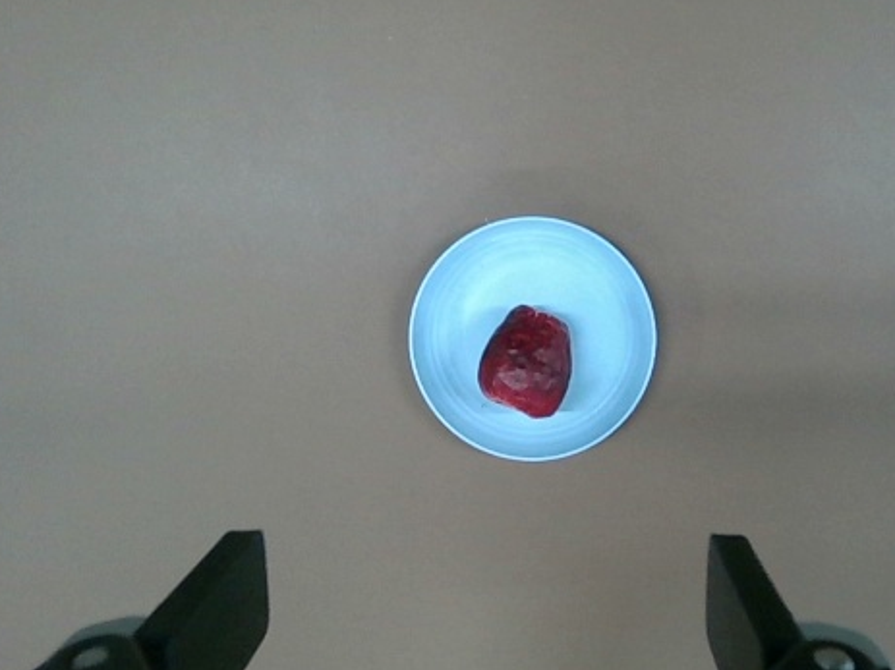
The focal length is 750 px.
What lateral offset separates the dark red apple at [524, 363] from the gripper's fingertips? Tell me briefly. Approximately 0.3 cm to the right.
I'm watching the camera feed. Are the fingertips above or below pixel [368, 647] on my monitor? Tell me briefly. The fingertips appear above pixel [368, 647] in the image.
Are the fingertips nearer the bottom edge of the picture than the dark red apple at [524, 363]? Yes.
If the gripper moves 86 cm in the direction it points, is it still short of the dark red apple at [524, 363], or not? No.
